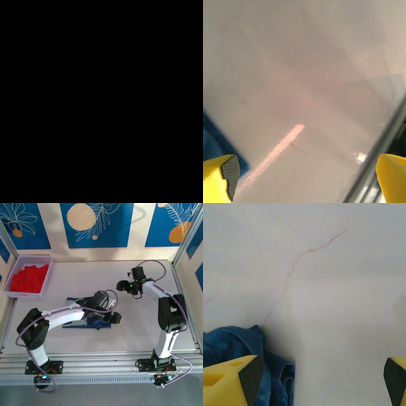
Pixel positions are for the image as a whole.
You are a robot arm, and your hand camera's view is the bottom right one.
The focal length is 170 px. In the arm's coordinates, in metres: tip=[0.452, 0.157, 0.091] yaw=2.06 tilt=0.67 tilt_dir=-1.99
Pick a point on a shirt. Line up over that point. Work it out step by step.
Shirt: at (228, 347)
Going straight down, the gripper lands at: (357, 342)
Gap right in the picture ≈ -0.134 m
Gap up in the picture ≈ -0.010 m
Picture right, in the arm's axes = (cos(yaw), sin(yaw)) = (cos(2.06), sin(2.06)) = (-0.470, 0.883)
Picture up, in the arm's axes = (-sin(yaw), cos(yaw)) = (-0.883, -0.470)
Move = gap right * picture right + gap up * picture up = -0.134 * (-0.470, 0.883) + (-0.010) * (-0.883, -0.470) = (0.072, -0.114) m
New position = tip + move = (0.452, 0.157) + (0.072, -0.114) = (0.524, 0.043) m
Length of the move = sqrt(0.072^2 + (-0.114)^2) = 0.135 m
Lined up to begin with (within 0.02 m)? 0.135 >= 0.02, so no
